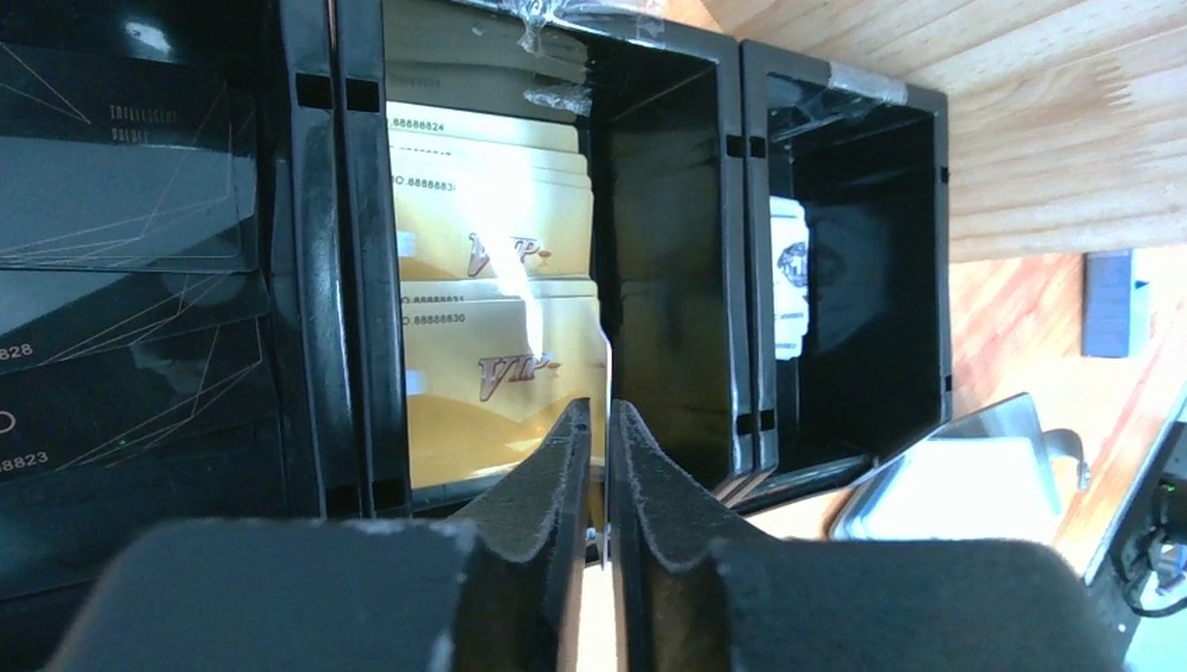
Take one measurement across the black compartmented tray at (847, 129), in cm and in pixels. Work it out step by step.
Real span ≈ 17.7 cm
Edge pixels: (845, 67), (847, 483)
Span in the image = sqrt((847 - 845)^2 + (483 - 67)^2) = 416 px
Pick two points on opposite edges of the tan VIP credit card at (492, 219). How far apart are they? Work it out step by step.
Real span ≈ 3.8 cm
Edge pixels: (492, 174), (492, 276)
Span in the image = 276 - 174 = 102 px
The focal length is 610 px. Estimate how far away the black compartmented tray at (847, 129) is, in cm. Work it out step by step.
Depth = focal length * real span / span in the image = 610 * 17.7 / 416 = 26.0 cm
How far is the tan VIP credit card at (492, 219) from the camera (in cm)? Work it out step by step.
Depth = focal length * real span / span in the image = 610 * 3.8 / 102 = 22.7 cm
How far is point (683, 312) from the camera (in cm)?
21.1
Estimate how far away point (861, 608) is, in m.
0.031
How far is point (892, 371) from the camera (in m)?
0.277
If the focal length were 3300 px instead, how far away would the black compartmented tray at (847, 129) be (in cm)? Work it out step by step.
Depth = focal length * real span / span in the image = 3300 * 17.7 / 416 = 140.4 cm
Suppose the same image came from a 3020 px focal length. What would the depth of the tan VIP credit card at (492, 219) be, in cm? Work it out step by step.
Depth = focal length * real span / span in the image = 3020 * 3.8 / 102 = 112.5 cm
